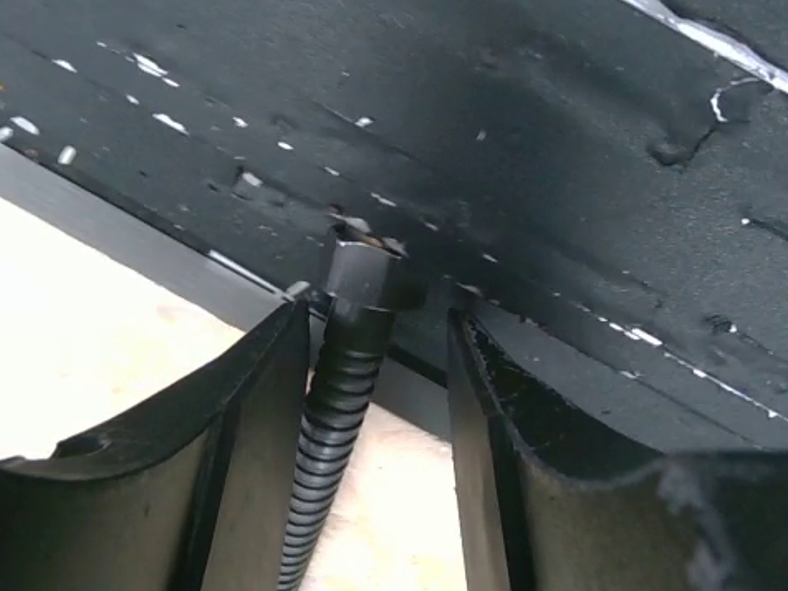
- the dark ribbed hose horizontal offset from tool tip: left by 0.004 meters
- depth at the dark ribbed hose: 0.134 meters
